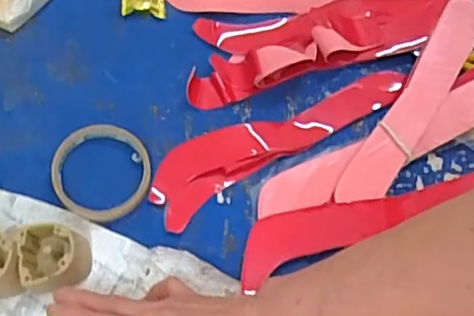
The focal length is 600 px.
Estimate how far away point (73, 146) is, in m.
0.520
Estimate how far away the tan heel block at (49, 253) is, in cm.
47.8
